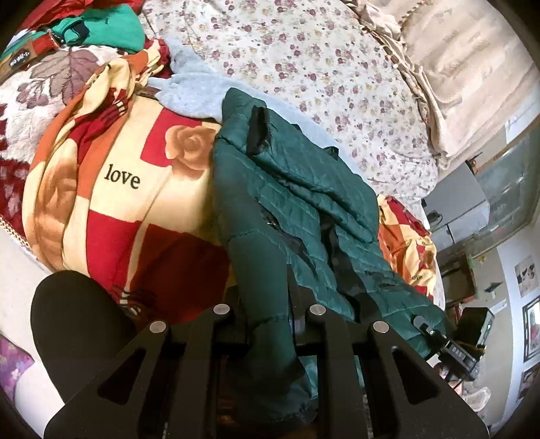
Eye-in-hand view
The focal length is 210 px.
Q1. distance camera point (114, 205)
Use cm.
A1. 19.3cm

Q2. Give me the range from the camera to point (194, 217). Use cm.
A2. 24.7cm

Q3. What's the distance to point (299, 333) from the camera position in cm?
A3. 7.1cm

Q4. Give me the direct distance from point (143, 142) to point (194, 217). Use cm.
A4. 14.3cm

